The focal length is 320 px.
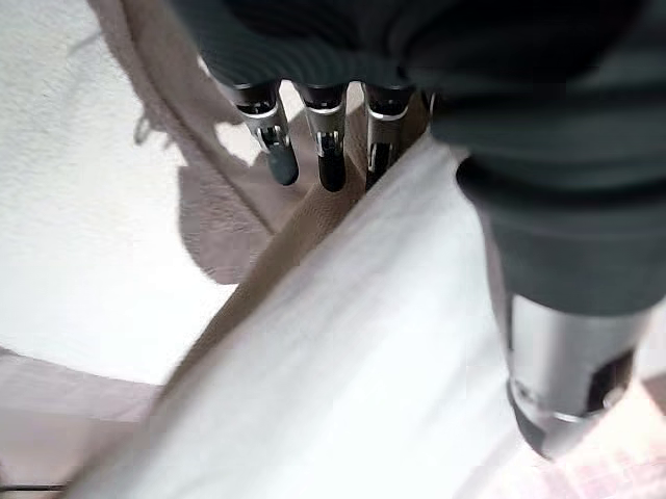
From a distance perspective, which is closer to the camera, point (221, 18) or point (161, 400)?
point (221, 18)

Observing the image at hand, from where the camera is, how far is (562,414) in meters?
0.098

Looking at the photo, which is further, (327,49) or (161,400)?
(161,400)

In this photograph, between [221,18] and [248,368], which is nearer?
[221,18]

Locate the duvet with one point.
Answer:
(375, 364)

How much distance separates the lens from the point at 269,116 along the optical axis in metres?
0.155

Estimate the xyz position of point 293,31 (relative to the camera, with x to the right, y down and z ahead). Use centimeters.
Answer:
(-1.1, -5.5, 7.6)

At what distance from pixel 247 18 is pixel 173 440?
13.0 centimetres

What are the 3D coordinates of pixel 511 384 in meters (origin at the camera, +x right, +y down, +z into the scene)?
(0.059, 0.040, 0.113)

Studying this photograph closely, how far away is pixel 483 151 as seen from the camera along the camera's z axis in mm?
63

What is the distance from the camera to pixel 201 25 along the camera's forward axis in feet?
0.280

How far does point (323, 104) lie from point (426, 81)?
8.7 centimetres

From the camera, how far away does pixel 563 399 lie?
0.095 metres

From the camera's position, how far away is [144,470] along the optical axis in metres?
0.114

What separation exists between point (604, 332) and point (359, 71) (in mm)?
87

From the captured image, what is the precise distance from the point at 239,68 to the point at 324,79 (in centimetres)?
2.6

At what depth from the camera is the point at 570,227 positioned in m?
0.061

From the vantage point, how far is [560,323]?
0.263ft
